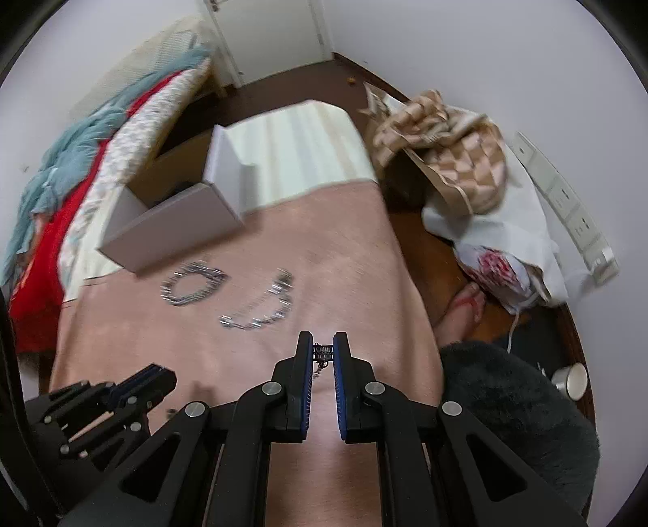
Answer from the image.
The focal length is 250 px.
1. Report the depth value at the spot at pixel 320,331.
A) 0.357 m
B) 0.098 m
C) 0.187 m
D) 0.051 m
C
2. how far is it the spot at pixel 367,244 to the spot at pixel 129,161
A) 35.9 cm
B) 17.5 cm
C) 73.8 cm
C
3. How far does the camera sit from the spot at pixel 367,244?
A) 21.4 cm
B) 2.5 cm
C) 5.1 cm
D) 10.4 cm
A
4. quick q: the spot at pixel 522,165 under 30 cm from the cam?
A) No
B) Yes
A
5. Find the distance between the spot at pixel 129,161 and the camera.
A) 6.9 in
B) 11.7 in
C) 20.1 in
C
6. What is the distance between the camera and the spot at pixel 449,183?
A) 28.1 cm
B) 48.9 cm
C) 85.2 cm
B
